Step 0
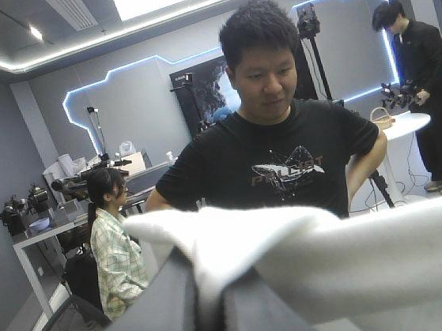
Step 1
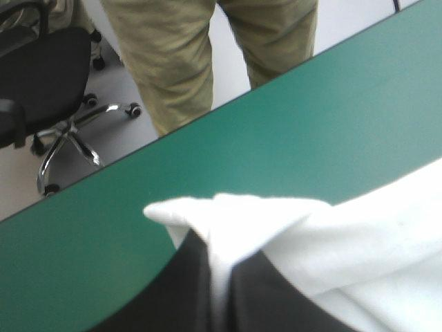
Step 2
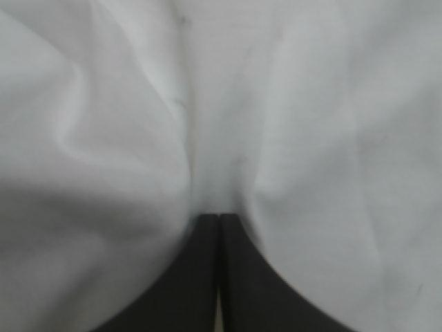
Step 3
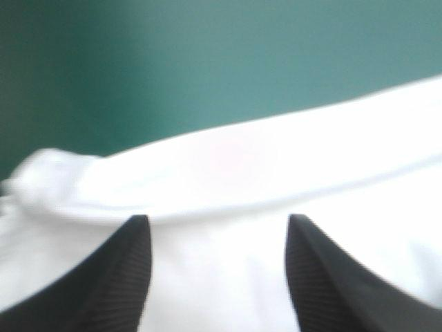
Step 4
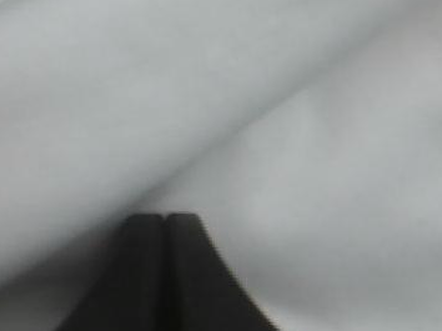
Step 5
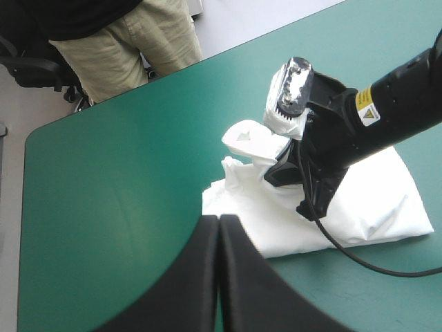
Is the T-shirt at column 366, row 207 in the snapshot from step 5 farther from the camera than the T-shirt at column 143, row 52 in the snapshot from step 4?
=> Yes.
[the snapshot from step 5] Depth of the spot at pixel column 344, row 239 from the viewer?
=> Around 44.3 cm.
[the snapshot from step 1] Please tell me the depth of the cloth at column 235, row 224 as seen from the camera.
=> Around 10.7 cm.
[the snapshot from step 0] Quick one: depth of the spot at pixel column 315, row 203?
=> Around 82.7 cm.
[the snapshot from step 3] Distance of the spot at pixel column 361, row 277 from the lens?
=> Around 7.9 cm.
